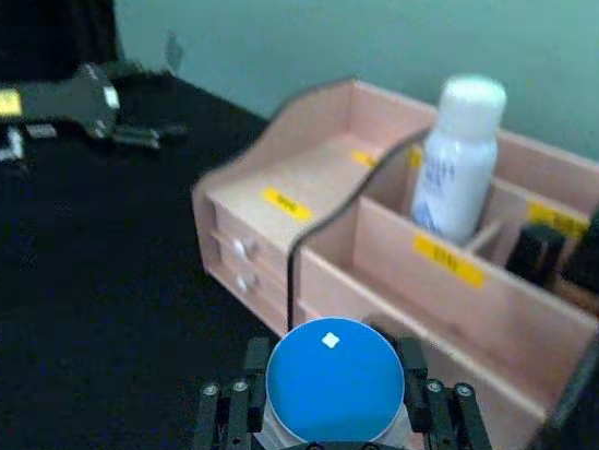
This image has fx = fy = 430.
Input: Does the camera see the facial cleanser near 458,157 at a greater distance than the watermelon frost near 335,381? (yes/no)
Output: yes
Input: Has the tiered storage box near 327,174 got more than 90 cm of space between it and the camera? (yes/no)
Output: no
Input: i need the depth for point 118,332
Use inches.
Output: Estimated at 13.4 in.
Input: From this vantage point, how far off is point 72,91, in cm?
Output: Around 36.1 cm.
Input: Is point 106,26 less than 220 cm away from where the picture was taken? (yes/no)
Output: yes
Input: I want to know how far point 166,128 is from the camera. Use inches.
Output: Its depth is about 14.3 in.
